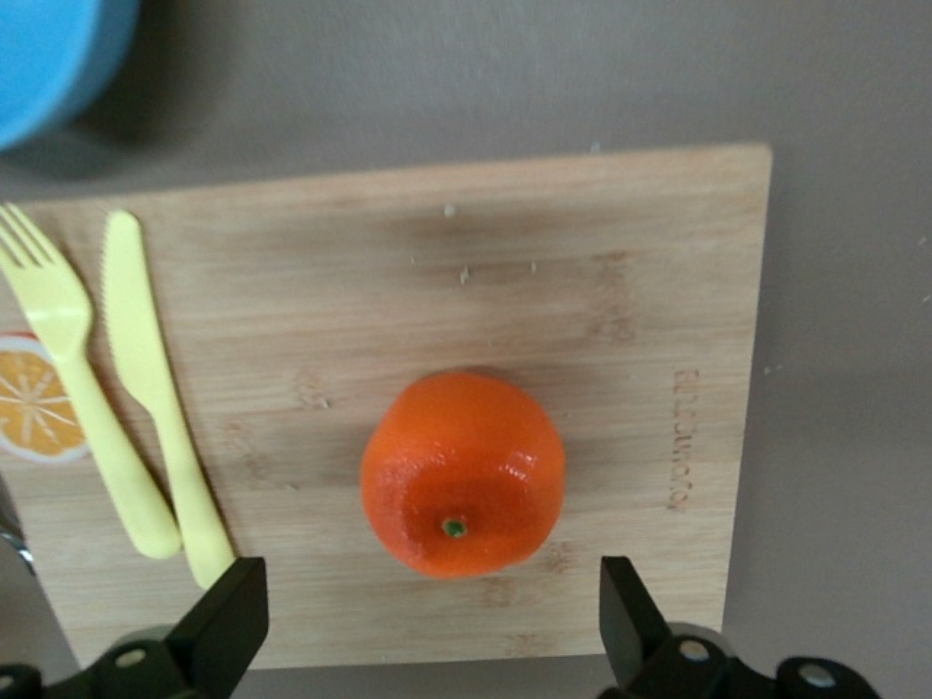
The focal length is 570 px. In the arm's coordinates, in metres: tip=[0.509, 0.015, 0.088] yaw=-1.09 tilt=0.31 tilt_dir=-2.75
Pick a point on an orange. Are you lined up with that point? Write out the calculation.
Orange: pixel (463, 457)
Spot straight below the gripper: (440, 521)
Error right in the image ≈ 0.008 m
Error up in the image ≈ 0.020 m
Image right, in the arm's axes = (cos(yaw), sin(yaw)) = (cos(-1.09), sin(-1.09)) = (0.462, -0.887)
Image up, in the arm's axes = (-sin(yaw), cos(yaw)) = (0.887, 0.462)
Move = error right × image right + error up × image up = 0.008 × (0.462, -0.887) + 0.020 × (0.887, 0.462) = (0.021, 0.002) m
Goal = tip + move = (0.509, 0.015) + (0.021, 0.002) = (0.530, 0.017) m
Distance to move = √(0.021² + 0.002²) = 0.021 m
Lined up (within 0.02 m)? 0.021 ≥ 0.02, so no
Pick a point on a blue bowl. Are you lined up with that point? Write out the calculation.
Blue bowl: pixel (53, 88)
Spot straight below the gripper: (440, 521)
Error right in the image ≈ -0.100 m
Error up in the image ≈ 0.131 m
Image right, in the arm's axes = (cos(yaw), sin(yaw)) = (cos(-1.09), sin(-1.09)) = (0.462, -0.887)
Image up, in the arm's axes = (-sin(yaw), cos(yaw)) = (0.887, 0.462)
Move = error right × image right + error up × image up = -0.100 × (0.462, -0.887) + 0.131 × (0.887, 0.462) = (0.070, 0.149) m
Goal = tip + move = (0.509, 0.015) + (0.070, 0.149) = (0.579, 0.164) m
Distance to move = √(0.070² + 0.149²) = 0.165 m
Lined up (within 0.02 m)? 0.165 ≥ 0.02, so no
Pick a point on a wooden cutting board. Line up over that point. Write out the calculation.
Wooden cutting board: pixel (593, 277)
Spot straight below the gripper: (440, 521)
Error right in the image ≈ 0.056 m
Error up in the image ≈ 0.064 m
Image right, in the arm's axes = (cos(yaw), sin(yaw)) = (cos(-1.09), sin(-1.09)) = (0.462, -0.887)
Image up, in the arm's axes = (-sin(yaw), cos(yaw)) = (0.887, 0.462)
Move = error right × image right + error up × image up = 0.056 × (0.462, -0.887) + 0.064 × (0.887, 0.462) = (0.083, -0.020) m
Goal = tip + move = (0.509, 0.015) + (0.083, -0.020) = (0.592, -0.005) m
Distance to move = √(0.083² + (-0.020)²) = 0.085 m
Lined up already (within 0.02 m)? 0.085 ≥ 0.02, so no
